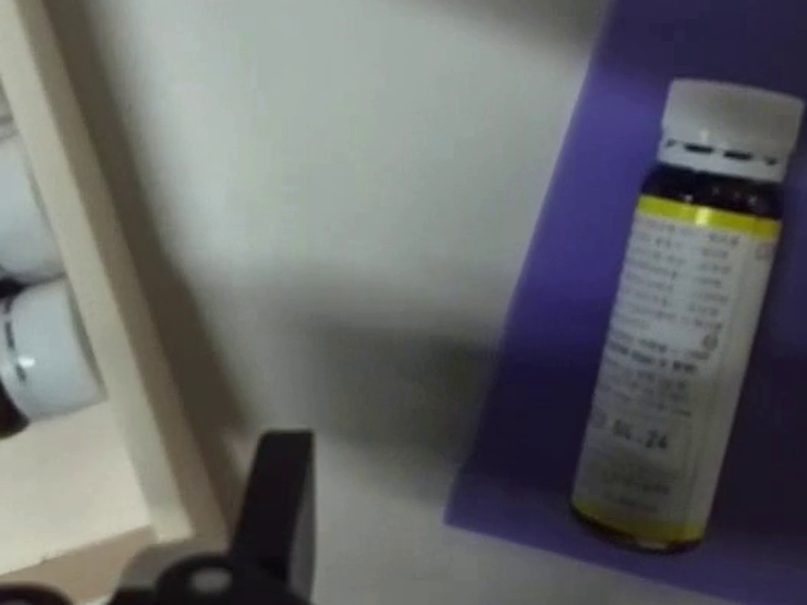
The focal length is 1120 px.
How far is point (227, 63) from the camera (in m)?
0.193
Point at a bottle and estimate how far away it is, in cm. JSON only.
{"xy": [706, 207], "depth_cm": 17.9}
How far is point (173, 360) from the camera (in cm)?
20.3
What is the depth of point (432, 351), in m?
0.207
